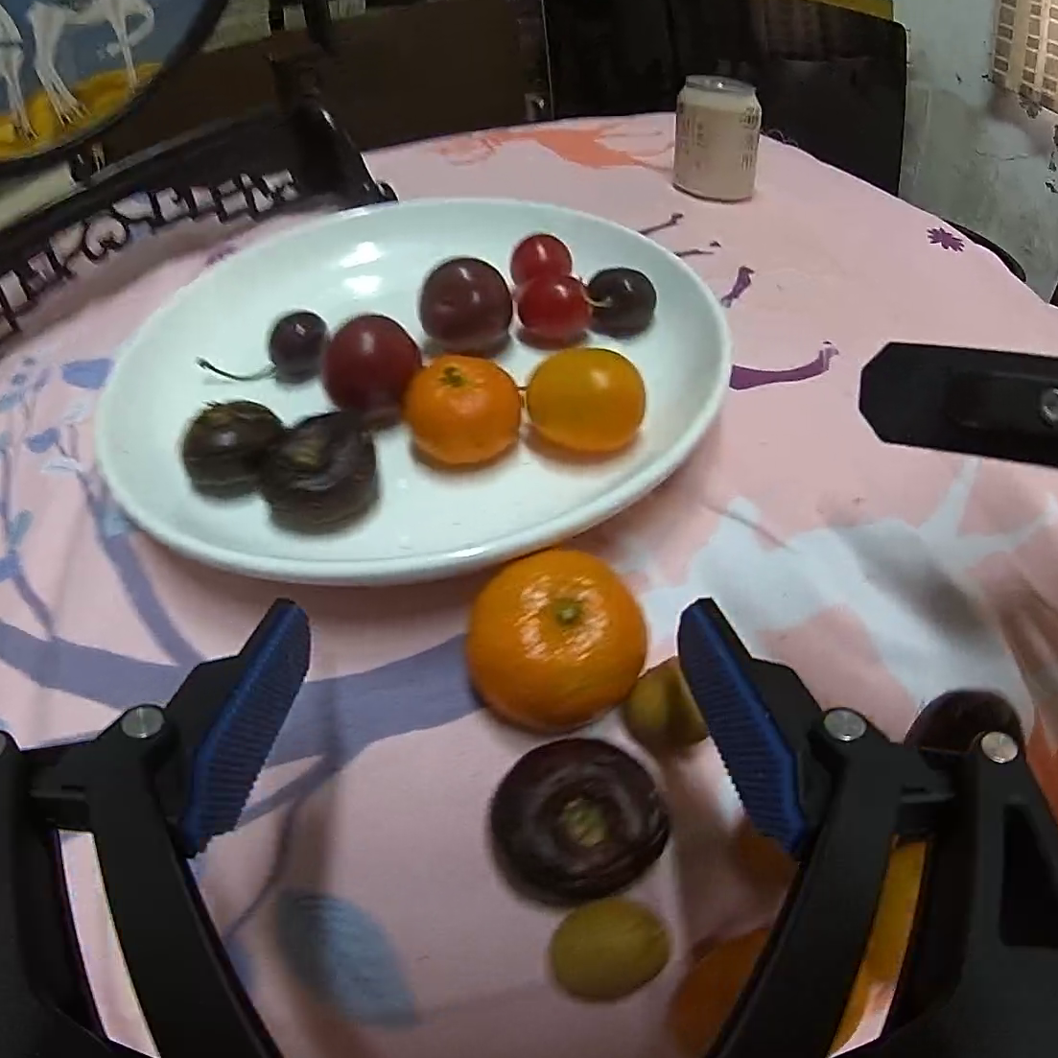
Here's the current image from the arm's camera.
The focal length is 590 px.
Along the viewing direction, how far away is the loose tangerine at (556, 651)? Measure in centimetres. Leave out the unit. 12.6
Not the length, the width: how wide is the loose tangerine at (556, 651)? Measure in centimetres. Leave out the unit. 4.4
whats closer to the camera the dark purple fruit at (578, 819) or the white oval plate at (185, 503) dark purple fruit
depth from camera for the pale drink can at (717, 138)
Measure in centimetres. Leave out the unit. 35.6
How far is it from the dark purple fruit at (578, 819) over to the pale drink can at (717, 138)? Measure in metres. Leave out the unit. 0.415
